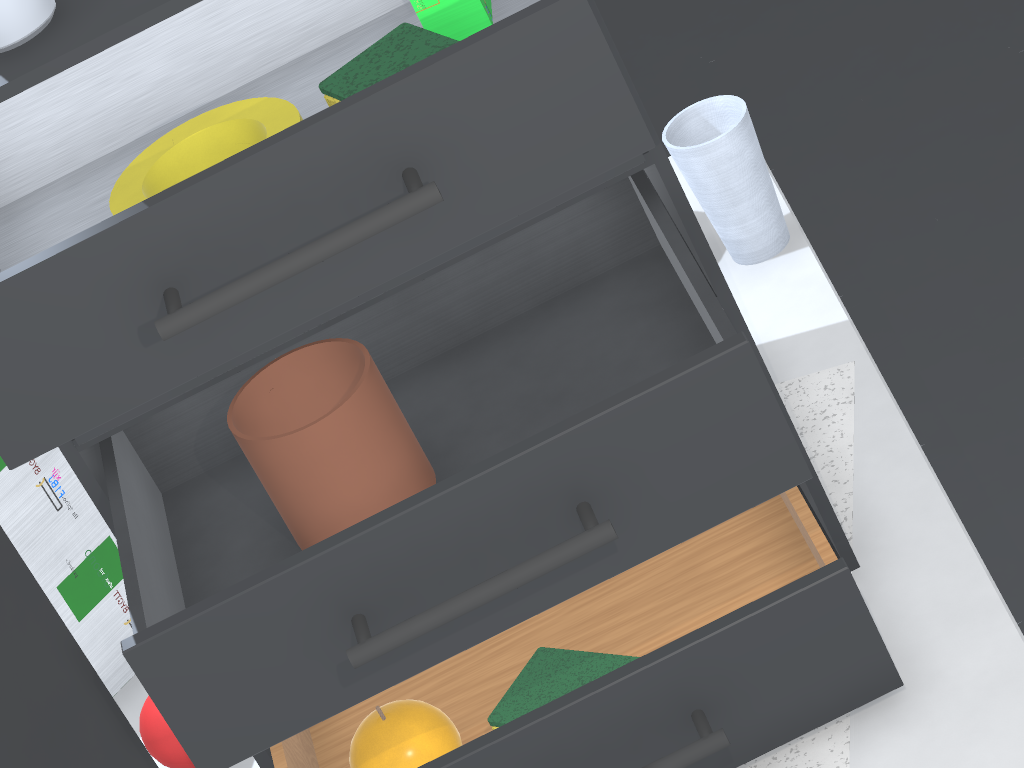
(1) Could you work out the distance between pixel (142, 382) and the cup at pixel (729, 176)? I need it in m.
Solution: 0.77 m
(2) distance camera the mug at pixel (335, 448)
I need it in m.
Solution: 1.75 m
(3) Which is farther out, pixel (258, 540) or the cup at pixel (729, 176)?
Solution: the cup at pixel (729, 176)
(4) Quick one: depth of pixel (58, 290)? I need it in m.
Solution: 1.54 m
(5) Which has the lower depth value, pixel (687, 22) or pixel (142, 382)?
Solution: pixel (142, 382)
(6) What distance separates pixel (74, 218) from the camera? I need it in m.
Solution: 1.78 m
